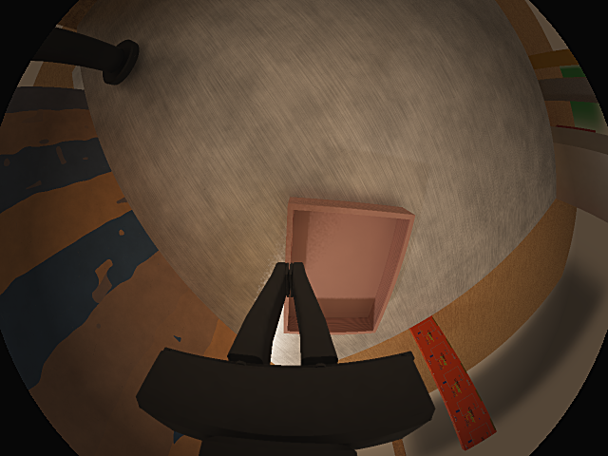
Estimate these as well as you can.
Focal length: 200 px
| gripper-frame offset to the point at column 269, row 40 (centimetres) | left by 3.2; up by 27.2; forward by 10.4 |
| fingertip move to the point at column 237, row 327 (L/R, U/D, F/B) (centimetres) | left by 12.0; down by 20.9; forward by 12.2 |
| Fingers up or down in cam image for the point at column 378, row 96 | up |
| the tray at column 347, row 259 side-to-side offset from the jaws (centimetres) | right by 7.9 |
